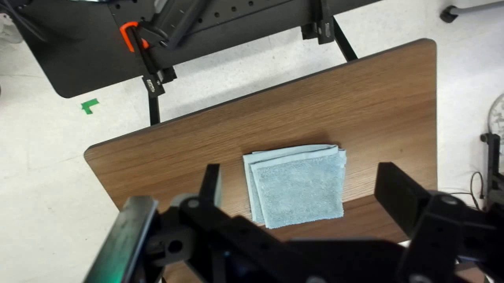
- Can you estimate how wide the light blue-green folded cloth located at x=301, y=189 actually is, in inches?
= 7.4
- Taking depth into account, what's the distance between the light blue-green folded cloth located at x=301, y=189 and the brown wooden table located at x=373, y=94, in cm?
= 21.8
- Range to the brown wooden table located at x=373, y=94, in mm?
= 506
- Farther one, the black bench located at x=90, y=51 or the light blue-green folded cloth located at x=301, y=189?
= light blue-green folded cloth
